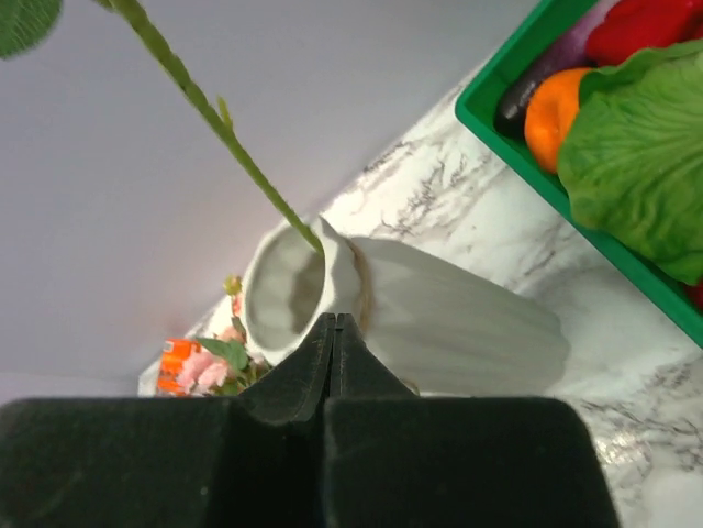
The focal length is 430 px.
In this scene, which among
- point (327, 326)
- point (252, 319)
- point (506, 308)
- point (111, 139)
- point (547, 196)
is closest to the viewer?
point (327, 326)

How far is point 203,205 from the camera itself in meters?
0.552

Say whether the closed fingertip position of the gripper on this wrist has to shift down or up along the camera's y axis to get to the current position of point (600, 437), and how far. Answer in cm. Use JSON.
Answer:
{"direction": "down", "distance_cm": 9.9}

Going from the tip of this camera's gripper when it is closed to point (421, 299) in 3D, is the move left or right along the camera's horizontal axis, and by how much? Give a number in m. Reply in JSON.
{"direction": "right", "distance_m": 0.038}

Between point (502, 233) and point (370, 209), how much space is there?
183 mm

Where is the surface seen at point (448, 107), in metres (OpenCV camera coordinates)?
(0.105, -0.178, 0.480)

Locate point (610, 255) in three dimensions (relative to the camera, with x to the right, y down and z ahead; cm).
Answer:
(15.9, -0.7, 26.5)

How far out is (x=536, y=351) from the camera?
286 mm

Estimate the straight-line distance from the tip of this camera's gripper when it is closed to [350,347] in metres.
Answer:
0.041

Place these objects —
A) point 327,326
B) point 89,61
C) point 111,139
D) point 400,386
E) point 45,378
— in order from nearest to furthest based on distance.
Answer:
point 400,386 < point 327,326 < point 89,61 < point 111,139 < point 45,378

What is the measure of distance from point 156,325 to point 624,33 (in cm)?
77.0

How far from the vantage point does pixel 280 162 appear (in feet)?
1.708

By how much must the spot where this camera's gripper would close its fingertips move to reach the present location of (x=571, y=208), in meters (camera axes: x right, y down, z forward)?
(0.139, -0.055, 0.114)

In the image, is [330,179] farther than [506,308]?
Yes

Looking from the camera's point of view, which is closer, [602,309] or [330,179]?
[602,309]

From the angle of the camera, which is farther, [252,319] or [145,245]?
[145,245]

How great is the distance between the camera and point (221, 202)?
1.822ft

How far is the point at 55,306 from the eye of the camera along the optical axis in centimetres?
65.9

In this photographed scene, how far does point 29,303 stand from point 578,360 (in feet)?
2.385

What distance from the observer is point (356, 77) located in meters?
0.449

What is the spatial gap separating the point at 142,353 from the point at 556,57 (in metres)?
0.842

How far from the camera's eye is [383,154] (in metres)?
0.539

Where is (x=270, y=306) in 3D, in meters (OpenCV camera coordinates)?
(-0.042, 0.020, 0.216)

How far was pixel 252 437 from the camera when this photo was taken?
0.042 metres

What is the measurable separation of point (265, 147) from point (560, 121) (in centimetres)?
31.9

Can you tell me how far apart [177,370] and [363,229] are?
439 mm

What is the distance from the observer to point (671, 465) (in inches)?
10.49
